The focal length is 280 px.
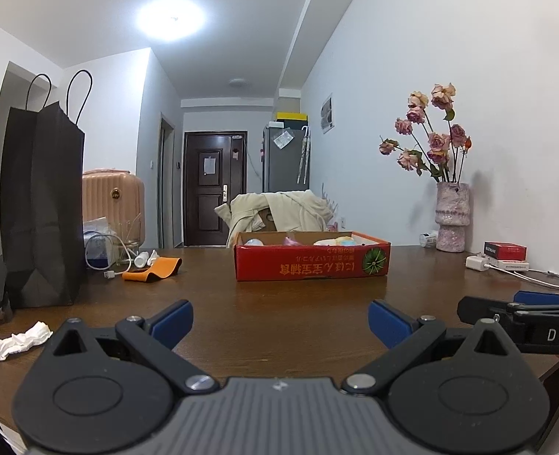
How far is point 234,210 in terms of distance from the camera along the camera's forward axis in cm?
141.1

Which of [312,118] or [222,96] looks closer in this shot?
[312,118]

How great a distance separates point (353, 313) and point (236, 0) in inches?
106.37

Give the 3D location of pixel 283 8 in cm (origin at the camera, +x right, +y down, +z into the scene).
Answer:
(3.0, -207.4, 200.6)

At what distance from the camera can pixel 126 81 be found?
249.2 cm

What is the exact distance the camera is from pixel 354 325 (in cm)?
33.6

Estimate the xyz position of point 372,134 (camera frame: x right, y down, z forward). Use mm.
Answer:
(591, -594, 1620)

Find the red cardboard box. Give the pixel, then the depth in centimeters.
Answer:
[312, 261], 53.9 centimeters

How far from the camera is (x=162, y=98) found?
3302mm

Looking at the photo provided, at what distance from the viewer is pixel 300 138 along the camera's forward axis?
328.5cm

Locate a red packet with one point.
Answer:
[504,250]

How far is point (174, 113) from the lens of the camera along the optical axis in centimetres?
403.0

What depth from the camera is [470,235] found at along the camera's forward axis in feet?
2.70

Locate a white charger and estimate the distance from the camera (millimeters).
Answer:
[476, 262], 563 millimeters

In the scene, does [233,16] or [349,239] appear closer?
[349,239]

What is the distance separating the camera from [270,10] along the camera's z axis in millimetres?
2038

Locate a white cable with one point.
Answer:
[110, 260]

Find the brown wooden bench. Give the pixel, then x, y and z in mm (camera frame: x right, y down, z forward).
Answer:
[283,313], at (5, 122, 381)

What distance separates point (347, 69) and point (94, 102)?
277.1 centimetres

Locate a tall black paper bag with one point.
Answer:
[41, 205]

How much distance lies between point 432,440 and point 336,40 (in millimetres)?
2805

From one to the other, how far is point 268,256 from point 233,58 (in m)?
3.44

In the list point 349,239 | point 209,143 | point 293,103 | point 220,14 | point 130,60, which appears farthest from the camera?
point 209,143
